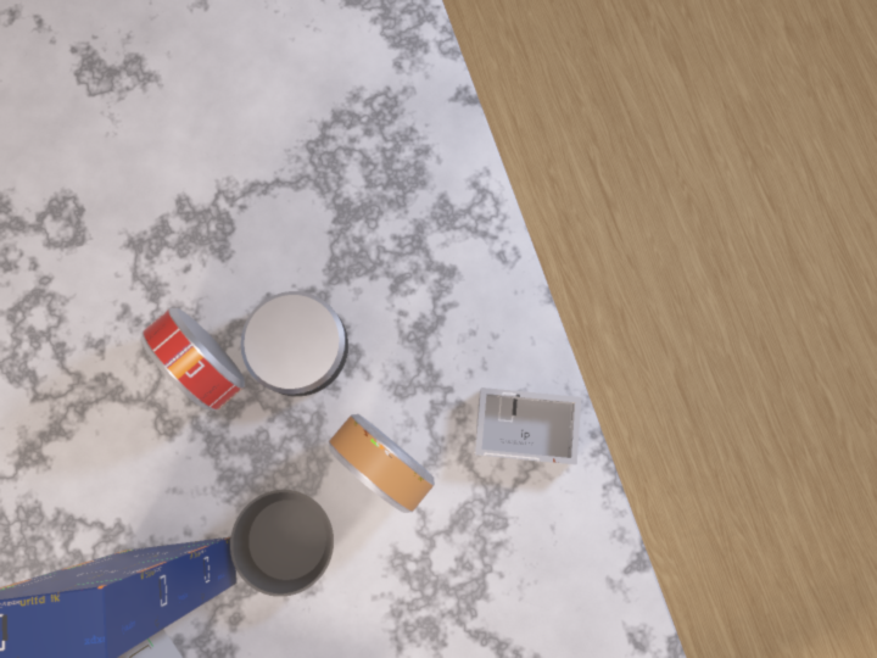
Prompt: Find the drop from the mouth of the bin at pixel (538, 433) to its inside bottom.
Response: ~0.021m

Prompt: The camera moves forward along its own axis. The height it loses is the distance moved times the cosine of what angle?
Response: ~10°

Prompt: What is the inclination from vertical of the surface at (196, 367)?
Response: ~65°

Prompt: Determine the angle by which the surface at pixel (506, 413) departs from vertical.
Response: ~90°

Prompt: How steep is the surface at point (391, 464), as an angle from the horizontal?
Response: ~12°

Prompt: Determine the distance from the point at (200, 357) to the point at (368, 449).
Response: ~0.143m

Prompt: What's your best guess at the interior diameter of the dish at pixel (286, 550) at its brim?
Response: ~0.077m

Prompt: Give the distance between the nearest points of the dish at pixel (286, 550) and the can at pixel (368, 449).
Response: ~0.040m

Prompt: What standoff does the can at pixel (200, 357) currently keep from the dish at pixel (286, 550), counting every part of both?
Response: ~0.076m

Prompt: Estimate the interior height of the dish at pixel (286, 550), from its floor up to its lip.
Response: ~0.021m

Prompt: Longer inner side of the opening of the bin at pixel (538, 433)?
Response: ~0.072m

